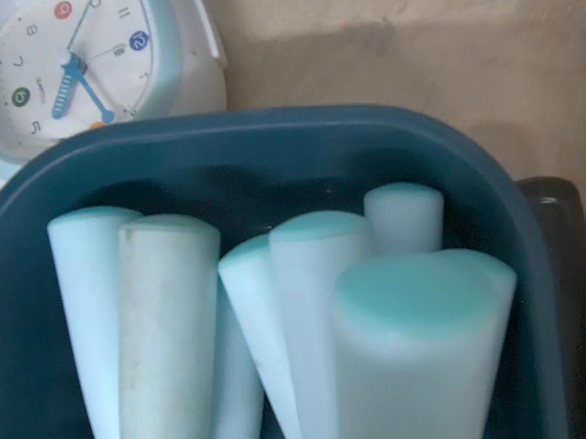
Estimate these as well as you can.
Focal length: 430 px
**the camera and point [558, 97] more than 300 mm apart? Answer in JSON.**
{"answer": false}

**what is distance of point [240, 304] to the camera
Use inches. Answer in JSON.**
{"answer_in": 5.1}

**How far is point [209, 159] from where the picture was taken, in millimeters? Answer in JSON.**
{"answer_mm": 145}

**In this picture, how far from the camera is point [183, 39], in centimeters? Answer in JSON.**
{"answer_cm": 19.0}

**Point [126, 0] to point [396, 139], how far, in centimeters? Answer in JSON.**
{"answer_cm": 13.7}

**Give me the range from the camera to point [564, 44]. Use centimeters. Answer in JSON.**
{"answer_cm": 17.1}

